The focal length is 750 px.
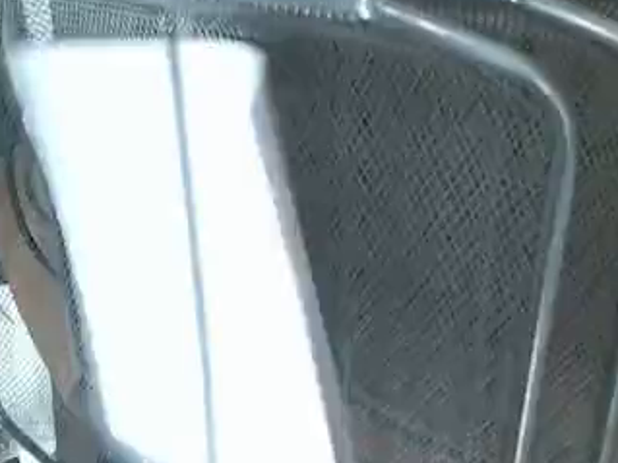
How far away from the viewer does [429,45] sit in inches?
6.84

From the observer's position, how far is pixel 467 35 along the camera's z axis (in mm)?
170

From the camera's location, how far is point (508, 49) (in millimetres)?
170

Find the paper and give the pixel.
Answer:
(159, 262)

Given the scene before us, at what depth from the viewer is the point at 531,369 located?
0.20m

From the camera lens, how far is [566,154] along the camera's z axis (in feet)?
0.57
